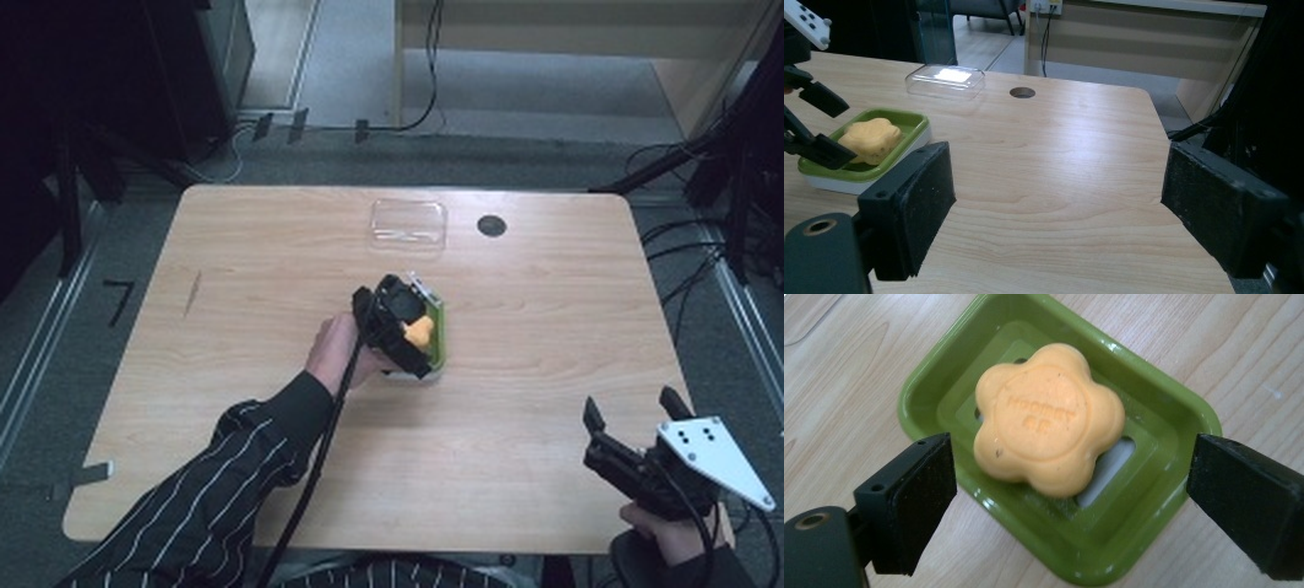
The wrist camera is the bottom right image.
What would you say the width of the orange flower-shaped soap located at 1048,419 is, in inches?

2.3 in

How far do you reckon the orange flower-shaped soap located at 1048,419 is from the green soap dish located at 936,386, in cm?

6.6 cm

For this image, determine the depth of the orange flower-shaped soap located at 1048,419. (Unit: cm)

10.1 cm

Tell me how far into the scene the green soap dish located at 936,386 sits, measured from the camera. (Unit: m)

0.133 m

